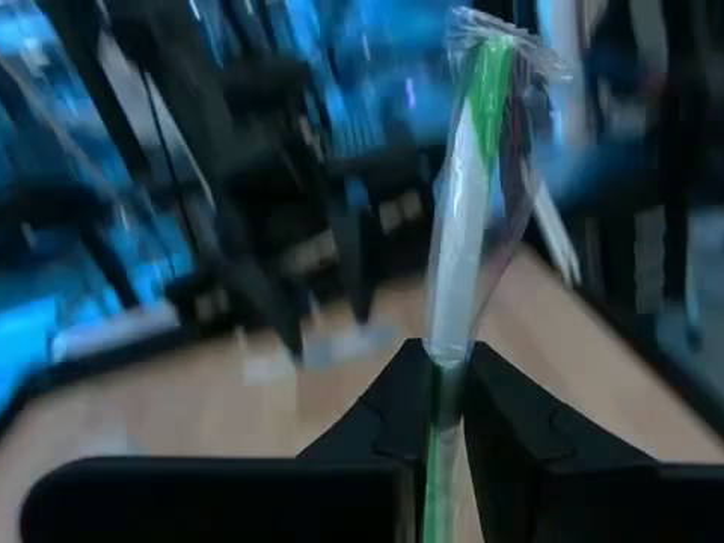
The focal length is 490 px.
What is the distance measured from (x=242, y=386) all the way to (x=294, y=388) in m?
0.072

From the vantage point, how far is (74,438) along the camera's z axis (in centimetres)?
59.4

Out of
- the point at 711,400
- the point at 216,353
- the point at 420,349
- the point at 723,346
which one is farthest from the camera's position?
the point at 723,346

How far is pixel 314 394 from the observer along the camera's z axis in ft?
1.738

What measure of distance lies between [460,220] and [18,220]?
226.2cm

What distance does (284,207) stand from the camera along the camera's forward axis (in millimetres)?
333

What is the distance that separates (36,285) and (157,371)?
90.98 inches

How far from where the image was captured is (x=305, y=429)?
488mm

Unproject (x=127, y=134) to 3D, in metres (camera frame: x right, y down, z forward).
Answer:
(-0.505, -0.295, 1.091)

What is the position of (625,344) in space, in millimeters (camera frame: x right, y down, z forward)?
(255, 71, 453)

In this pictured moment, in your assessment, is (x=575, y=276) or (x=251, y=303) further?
(x=575, y=276)

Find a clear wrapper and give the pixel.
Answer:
(471, 227)

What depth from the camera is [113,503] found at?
0.122 ft

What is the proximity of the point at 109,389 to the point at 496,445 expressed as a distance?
0.703 metres

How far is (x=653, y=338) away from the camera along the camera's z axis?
0.443m

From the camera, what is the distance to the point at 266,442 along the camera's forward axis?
0.488 metres

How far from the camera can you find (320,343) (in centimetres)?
61.2

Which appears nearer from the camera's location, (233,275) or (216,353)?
(233,275)
